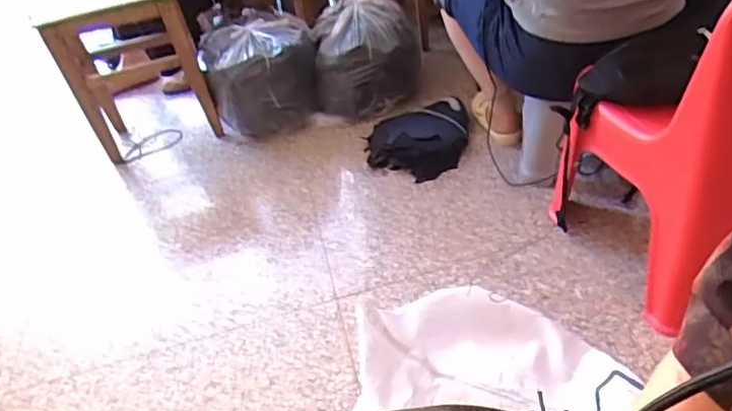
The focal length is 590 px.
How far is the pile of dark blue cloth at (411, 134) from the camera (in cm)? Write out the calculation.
Opposite edges: (366, 162), (469, 127)
Physical size ≈ 27.9 cm
Size in the image = √((469 − 366)² + (162 − 127)²) = 109 px
Distance = focal length × physical size ÷ size in the image = 590 × 27.9 ÷ 109 = 151.0 cm
